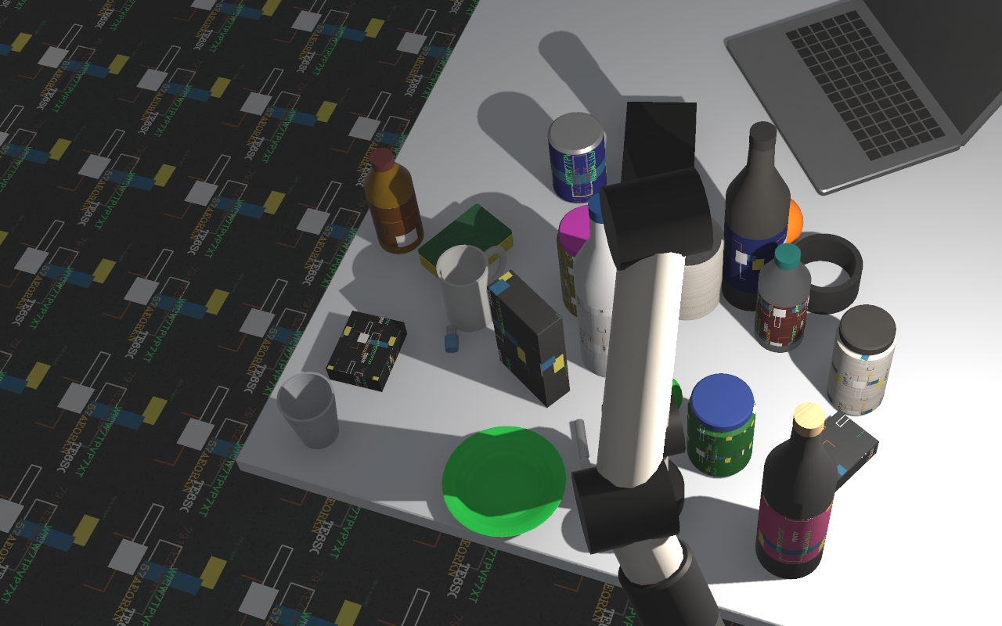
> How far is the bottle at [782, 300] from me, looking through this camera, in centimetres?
172 cm
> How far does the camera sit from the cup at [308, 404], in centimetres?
180 cm
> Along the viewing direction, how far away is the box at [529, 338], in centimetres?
170 cm
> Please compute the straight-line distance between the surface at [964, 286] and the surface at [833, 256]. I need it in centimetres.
17 cm
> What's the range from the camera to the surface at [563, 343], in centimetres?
172 cm
